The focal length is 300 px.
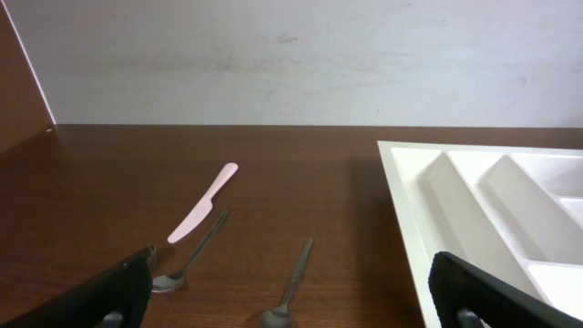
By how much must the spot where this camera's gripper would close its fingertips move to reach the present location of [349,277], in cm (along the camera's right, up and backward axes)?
(5.7, -7.8, -19.7)

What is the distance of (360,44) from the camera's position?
53.8 centimetres

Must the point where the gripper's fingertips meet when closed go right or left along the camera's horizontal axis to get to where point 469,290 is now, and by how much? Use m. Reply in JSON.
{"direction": "right", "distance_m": 0.046}

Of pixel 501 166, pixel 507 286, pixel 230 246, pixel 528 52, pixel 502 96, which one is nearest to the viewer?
pixel 507 286

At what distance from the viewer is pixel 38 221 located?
14.44 inches

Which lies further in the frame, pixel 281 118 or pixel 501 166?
pixel 281 118

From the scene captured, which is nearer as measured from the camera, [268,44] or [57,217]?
[57,217]

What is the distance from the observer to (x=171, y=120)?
623 millimetres

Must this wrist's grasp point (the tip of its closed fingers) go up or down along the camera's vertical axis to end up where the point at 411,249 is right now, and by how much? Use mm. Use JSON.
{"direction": "down", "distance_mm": 40}

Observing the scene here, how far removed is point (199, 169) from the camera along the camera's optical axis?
18.67 inches

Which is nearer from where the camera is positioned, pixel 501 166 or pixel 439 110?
pixel 501 166

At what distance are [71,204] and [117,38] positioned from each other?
0.33 metres

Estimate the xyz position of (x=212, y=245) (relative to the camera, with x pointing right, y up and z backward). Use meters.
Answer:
(-0.090, -0.090, -0.330)

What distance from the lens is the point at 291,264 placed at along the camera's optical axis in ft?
1.00

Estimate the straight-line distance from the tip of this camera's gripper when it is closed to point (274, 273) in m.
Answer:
0.21

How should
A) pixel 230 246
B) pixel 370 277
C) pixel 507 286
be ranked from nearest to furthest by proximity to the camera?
1. pixel 507 286
2. pixel 370 277
3. pixel 230 246

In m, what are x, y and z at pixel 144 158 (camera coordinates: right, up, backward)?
(-0.254, 0.010, -0.503)

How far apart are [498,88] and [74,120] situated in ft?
2.86

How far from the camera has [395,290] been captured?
0.28 meters

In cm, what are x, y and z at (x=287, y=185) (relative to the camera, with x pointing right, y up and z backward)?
(-0.8, -3.0, -43.1)

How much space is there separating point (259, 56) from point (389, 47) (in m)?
0.24

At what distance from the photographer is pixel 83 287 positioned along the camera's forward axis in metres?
0.07

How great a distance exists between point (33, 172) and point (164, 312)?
1.262 ft

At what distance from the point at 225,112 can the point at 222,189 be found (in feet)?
0.78

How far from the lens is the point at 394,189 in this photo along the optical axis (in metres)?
0.34

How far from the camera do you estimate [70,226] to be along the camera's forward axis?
14.09 inches

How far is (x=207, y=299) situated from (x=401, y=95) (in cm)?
49.9
